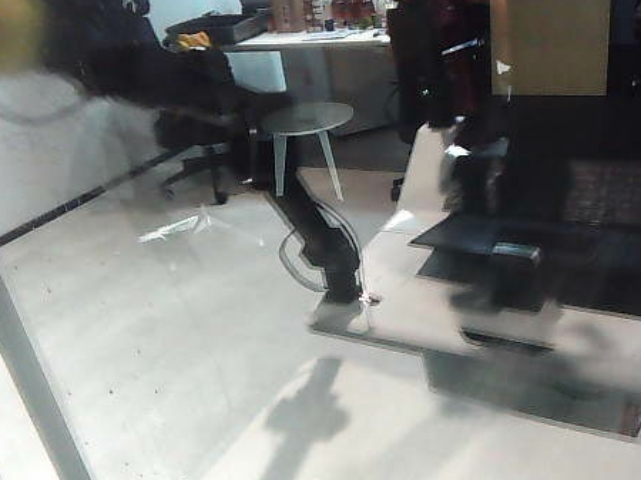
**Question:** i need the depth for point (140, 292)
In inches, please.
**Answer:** 113.9 in

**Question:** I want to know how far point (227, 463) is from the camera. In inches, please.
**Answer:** 35.8 in

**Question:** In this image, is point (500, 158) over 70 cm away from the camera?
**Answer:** Yes

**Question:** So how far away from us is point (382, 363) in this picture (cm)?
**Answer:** 105.5 cm

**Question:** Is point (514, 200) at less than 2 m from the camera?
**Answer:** Yes

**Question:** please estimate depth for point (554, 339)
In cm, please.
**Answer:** 99.0 cm

